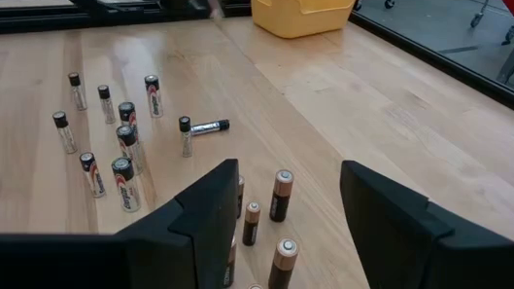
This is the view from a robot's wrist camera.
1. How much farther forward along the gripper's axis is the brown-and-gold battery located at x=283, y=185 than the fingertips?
Close to 10.6 centimeters.
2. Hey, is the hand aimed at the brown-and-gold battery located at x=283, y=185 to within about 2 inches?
no
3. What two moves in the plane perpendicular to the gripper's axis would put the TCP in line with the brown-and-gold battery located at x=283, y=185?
The gripper should go 0.5 centimeters right and 7.5 centimeters down.
